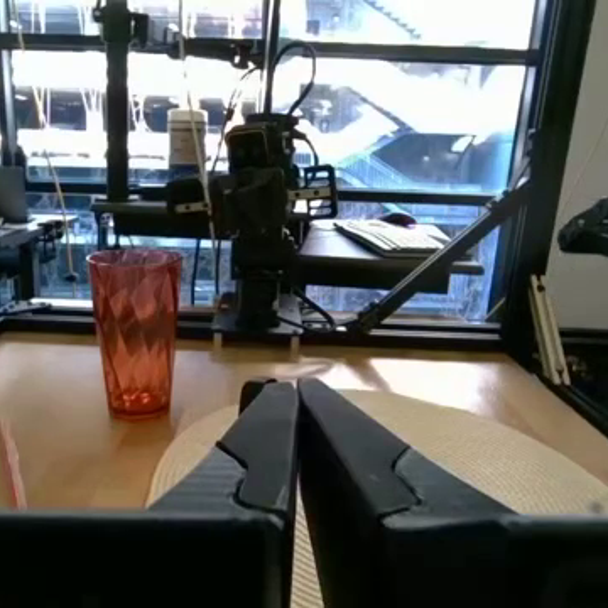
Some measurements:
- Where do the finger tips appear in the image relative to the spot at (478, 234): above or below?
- The finger tips appear below the spot at (478, 234) in the image.
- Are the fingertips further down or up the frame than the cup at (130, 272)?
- In the frame, the fingertips appear further down.
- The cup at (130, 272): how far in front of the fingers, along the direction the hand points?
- Roughly 0.383 meters ahead of the tips.
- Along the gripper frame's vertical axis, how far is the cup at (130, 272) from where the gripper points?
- You'd move 0.083 meters down.
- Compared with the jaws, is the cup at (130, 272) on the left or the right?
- Confirmed: left.
